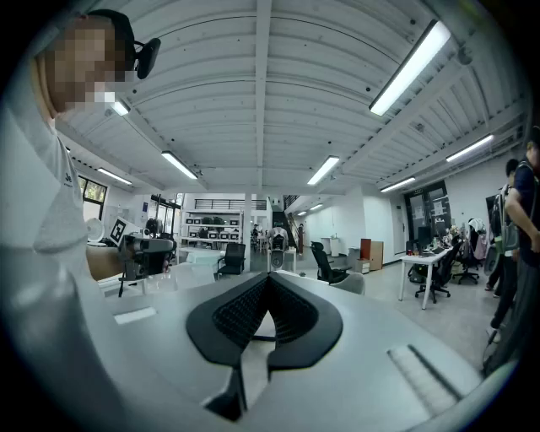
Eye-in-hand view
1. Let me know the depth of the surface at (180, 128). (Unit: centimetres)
About 171.4 centimetres.
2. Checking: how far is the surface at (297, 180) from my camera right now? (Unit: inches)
Its depth is about 158.6 inches.
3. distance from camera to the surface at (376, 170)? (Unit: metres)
Looks like 2.894 metres.
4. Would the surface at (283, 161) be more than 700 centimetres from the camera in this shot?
no
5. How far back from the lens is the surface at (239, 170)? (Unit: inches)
Somewhere near 134.0 inches.
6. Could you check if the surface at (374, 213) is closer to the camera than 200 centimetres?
no
